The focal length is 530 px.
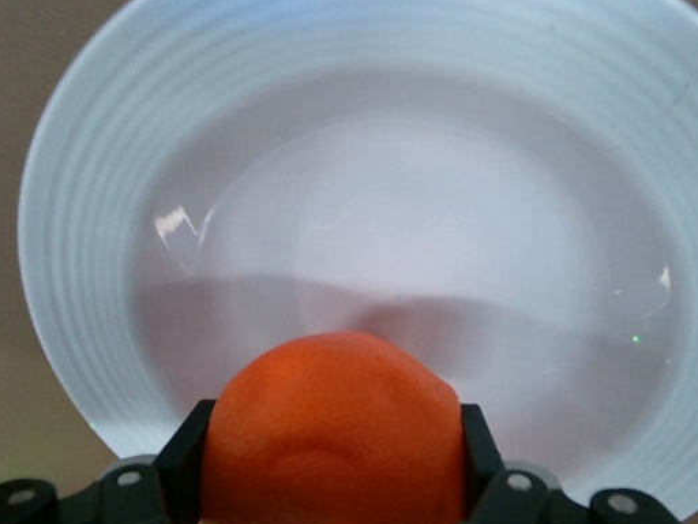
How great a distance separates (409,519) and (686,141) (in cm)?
10.5

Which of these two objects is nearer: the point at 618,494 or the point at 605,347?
the point at 618,494

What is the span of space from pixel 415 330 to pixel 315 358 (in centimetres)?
5.6

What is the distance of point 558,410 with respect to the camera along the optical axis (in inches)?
6.99

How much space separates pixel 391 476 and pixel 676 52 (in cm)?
10.7

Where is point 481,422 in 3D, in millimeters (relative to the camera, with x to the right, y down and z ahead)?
(35, 43, 140)

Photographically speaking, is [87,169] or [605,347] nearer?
[87,169]

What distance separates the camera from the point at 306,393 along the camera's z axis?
122 millimetres

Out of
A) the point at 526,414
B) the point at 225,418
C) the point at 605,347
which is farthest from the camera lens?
the point at 526,414

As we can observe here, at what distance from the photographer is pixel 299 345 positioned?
0.449ft

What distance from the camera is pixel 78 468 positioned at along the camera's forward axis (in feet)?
0.85

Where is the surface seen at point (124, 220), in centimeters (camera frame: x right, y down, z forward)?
(-6.3, -1.2, 15.1)

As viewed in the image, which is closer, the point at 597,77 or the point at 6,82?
the point at 597,77

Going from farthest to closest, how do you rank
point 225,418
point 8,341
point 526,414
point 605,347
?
point 8,341
point 526,414
point 605,347
point 225,418

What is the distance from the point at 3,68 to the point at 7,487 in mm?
123

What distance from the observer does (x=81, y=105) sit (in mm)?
129

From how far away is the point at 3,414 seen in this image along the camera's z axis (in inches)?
9.77

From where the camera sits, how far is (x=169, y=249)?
160mm

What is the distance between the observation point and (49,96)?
0.17 metres

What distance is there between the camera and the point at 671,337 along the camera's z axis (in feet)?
0.50

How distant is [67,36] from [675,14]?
159mm

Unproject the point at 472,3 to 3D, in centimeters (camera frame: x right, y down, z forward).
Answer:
(2.6, -5.4, 10.7)

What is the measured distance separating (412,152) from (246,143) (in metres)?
0.04
